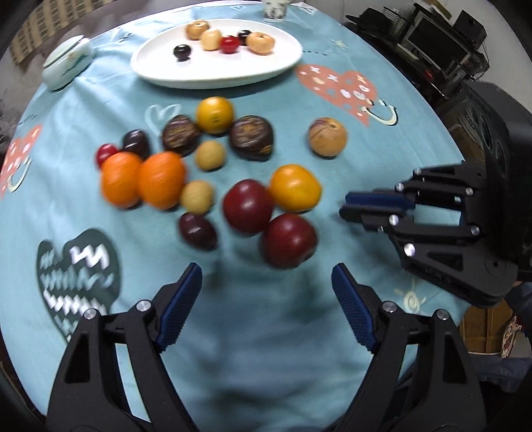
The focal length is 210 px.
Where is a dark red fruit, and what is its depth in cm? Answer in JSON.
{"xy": [248, 203], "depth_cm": 13.6}
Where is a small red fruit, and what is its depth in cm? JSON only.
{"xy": [106, 150], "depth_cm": 14.2}
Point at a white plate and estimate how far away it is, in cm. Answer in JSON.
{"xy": [207, 69], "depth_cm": 22.0}
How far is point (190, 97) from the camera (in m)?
0.201
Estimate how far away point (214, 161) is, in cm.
16.7
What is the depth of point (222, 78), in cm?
17.3
